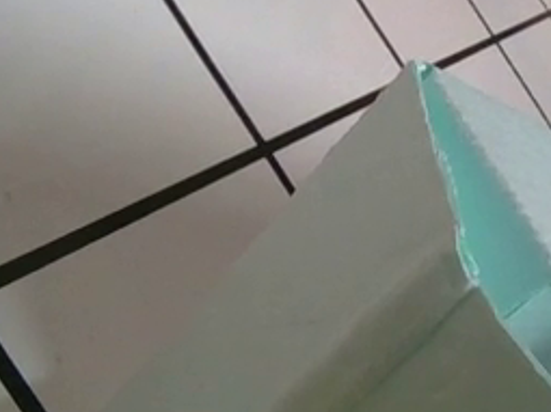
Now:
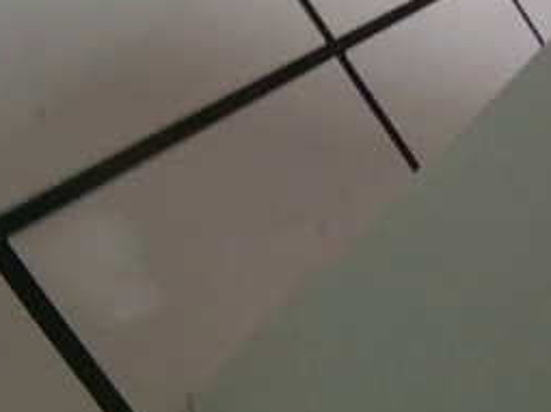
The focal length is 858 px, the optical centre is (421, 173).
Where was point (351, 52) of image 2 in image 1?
[278, 154]
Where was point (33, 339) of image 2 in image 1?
out of view
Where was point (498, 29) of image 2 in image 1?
hidden
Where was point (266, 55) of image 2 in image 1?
[203, 153]
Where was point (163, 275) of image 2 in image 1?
[105, 337]
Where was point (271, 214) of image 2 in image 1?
[202, 289]
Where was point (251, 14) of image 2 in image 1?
[191, 118]
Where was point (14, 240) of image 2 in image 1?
out of view
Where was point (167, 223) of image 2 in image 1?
[110, 293]
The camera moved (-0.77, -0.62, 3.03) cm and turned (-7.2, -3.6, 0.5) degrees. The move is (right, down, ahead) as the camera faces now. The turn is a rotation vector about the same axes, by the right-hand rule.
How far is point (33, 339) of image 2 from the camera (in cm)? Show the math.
Same point in image 1: out of view, so can't triangulate
Estimated depth ≈ 12.7 cm
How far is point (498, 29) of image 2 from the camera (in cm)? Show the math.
Same point in image 1: hidden, so can't triangulate
Estimated depth ≈ 27.3 cm
